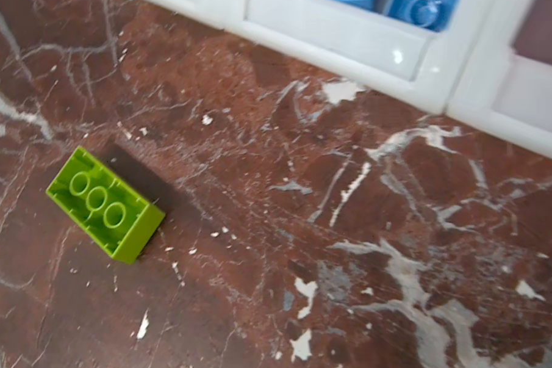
Seen from the camera, the lime green lego near (x=94, y=196) lies at a depth of 0.232 meters.
The real-world width of the lime green lego near (x=94, y=196) is close to 0.033 meters.
